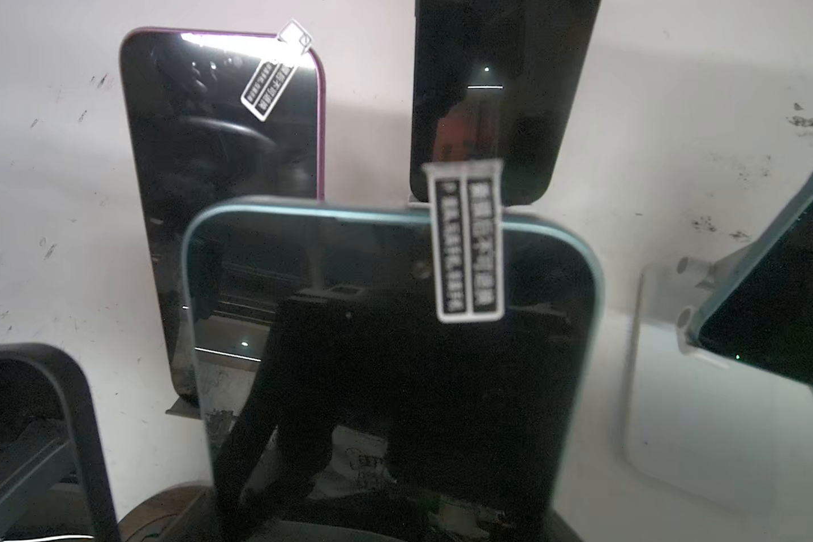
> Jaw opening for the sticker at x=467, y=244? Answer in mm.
11 mm.
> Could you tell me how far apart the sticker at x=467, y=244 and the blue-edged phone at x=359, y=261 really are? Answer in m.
0.018 m.
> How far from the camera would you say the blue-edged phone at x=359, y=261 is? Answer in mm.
65 mm.
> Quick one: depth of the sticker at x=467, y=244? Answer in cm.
6.0 cm.
